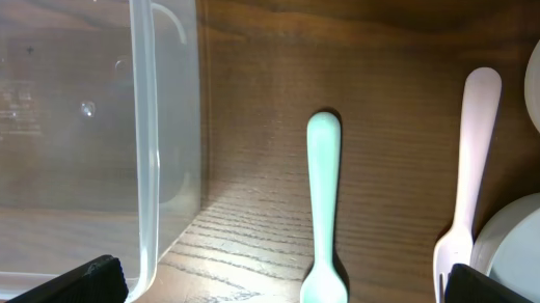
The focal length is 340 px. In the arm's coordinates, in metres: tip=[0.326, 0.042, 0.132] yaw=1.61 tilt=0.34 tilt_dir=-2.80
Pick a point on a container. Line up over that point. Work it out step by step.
Container: pixel (77, 102)
Spot straight below the gripper: (302, 192)
Error right in the picture ≈ -0.168 m
Error up in the picture ≈ 0.064 m
Picture right, in the arm's axes = (cos(yaw), sin(yaw)) = (cos(1.61), sin(1.61)) = (-0.039, 0.999)
Picture up, in the arm's axes = (-sin(yaw), cos(yaw)) = (-0.999, -0.039)
Move = error right × picture right + error up × picture up = -0.168 × (-0.039, 0.999) + 0.064 × (-0.999, -0.039) = (-0.057, -0.170) m
New position = tip + move = (0.326, 0.042) + (-0.057, -0.170) = (0.269, -0.128) m
Distance to move = √((-0.057)² + (-0.170)²) = 0.179 m
Lined up to begin with (within 0.02 m)? 0.179 ≥ 0.02, so no
